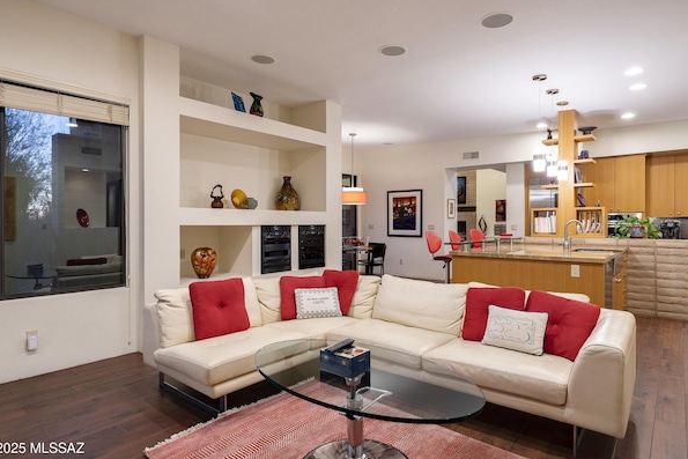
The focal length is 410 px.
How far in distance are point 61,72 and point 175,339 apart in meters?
2.41

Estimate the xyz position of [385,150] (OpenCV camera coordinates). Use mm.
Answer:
(948, -1787, 9205)

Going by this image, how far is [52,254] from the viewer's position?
11.2ft

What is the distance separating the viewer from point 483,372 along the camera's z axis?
241cm

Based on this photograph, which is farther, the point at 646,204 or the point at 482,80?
the point at 646,204

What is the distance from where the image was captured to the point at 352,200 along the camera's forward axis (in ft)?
24.1

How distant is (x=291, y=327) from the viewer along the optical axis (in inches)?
131

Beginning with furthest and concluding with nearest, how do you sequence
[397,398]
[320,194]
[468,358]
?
[320,194], [468,358], [397,398]

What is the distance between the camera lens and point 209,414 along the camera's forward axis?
8.64 feet

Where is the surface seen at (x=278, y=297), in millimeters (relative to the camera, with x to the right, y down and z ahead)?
(-586, 607, 3655)

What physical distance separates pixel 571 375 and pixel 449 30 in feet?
9.39

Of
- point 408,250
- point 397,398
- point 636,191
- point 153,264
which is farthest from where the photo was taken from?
point 408,250

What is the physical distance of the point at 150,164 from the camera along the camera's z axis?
3761 mm

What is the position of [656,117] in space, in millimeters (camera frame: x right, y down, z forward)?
(4831, -1736, 6164)

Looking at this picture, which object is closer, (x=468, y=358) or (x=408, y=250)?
(x=468, y=358)

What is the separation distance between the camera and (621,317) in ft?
8.34

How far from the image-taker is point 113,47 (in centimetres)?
368

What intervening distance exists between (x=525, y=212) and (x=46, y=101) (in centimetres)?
735

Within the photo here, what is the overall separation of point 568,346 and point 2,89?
4362mm

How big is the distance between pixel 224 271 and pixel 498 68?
392 centimetres

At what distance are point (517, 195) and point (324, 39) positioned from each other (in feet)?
17.9

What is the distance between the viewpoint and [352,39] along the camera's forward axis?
3.72 metres

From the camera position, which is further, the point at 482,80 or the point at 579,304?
the point at 482,80
